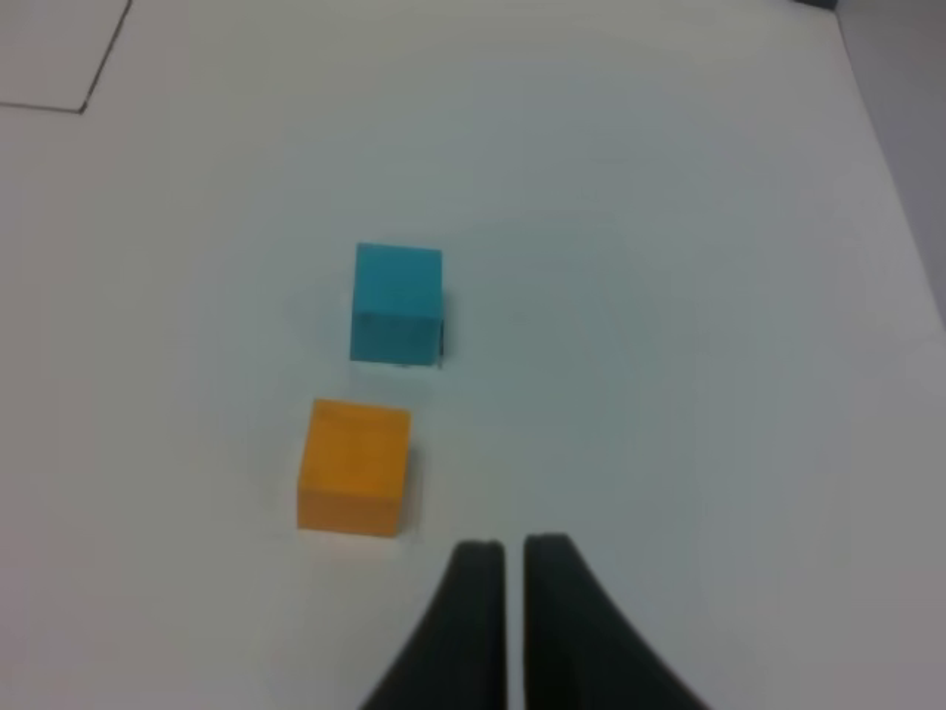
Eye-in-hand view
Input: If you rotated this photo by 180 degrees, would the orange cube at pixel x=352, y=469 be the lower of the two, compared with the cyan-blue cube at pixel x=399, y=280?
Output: no
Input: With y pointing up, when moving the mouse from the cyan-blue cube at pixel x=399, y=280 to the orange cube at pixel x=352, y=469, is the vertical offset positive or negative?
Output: negative
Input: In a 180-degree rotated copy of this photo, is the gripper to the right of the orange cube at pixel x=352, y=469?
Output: no
